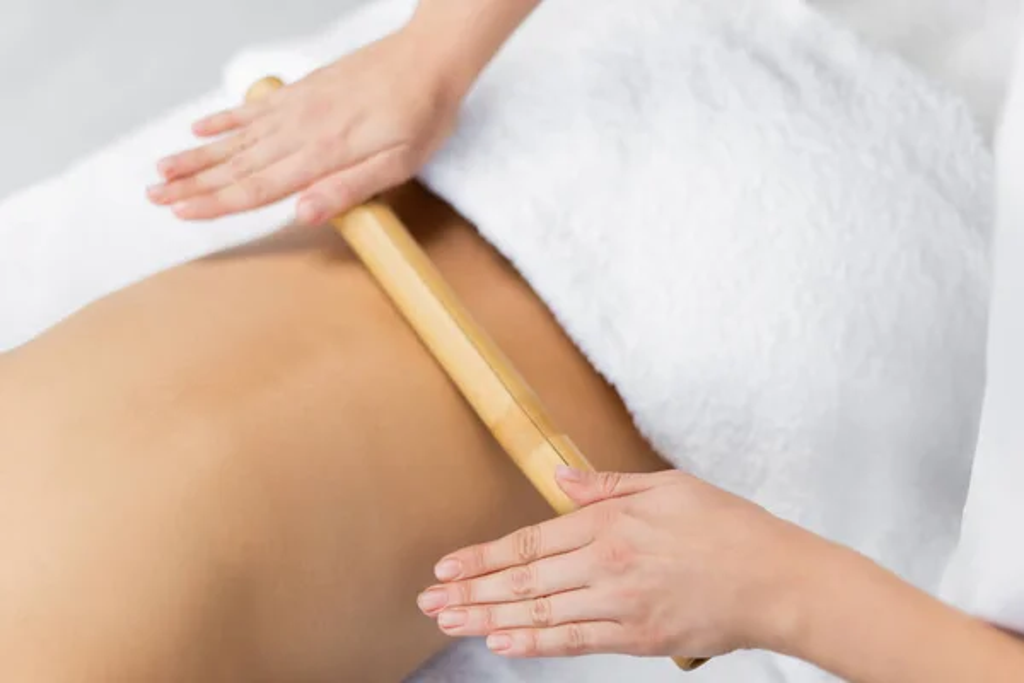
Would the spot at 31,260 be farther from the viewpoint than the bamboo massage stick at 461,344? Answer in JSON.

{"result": true}

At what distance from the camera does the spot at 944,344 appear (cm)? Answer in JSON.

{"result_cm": 84.4}

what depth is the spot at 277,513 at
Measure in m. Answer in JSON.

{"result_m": 0.755}

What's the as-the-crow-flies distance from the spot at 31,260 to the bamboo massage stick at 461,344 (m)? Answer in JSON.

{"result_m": 0.377}

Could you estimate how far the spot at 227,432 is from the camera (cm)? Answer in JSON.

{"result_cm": 75.7}

